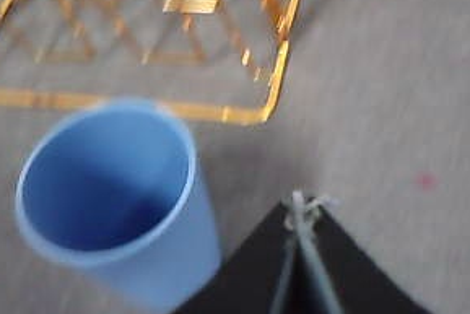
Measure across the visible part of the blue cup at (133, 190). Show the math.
Real size ≈ 8.0 cm
Endpoints: (91, 278), (171, 114)
Apparent size = √((171 - 91)² + (278 - 114)²) = 182 px
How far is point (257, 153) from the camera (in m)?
0.46
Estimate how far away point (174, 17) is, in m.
0.54
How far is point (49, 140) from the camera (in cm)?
35.3
